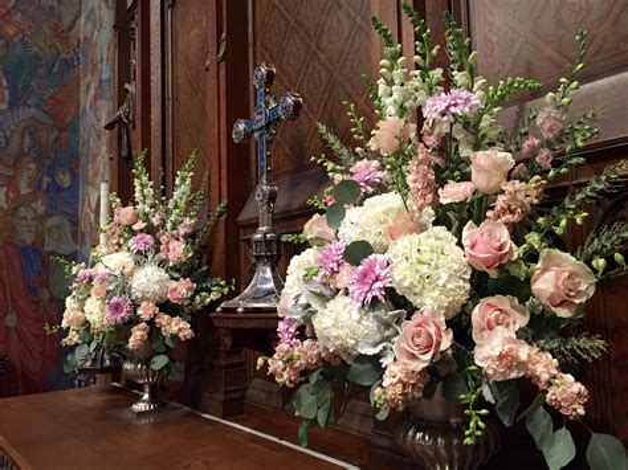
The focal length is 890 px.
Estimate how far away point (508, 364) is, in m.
1.49
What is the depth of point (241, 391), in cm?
248.6
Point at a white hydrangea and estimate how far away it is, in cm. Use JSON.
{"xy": [379, 220], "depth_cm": 163.0}
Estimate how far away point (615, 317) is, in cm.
169.7
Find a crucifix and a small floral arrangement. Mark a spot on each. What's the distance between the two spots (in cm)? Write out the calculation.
Crucifix: pixel (265, 191), depth ≈ 223.3 cm
Small floral arrangement: pixel (143, 276), depth ≈ 242.8 cm
Difference in the image plane ≈ 41.0 cm
Depth difference = 242.8 - 223.3 = 19.5 cm
Total distance = sqrt(difference in the image plane^2 + depth difference^2) = sqrt(41.0^2 + 19.5^2) = 45.4 cm
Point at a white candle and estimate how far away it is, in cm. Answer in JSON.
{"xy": [104, 209], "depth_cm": 286.0}
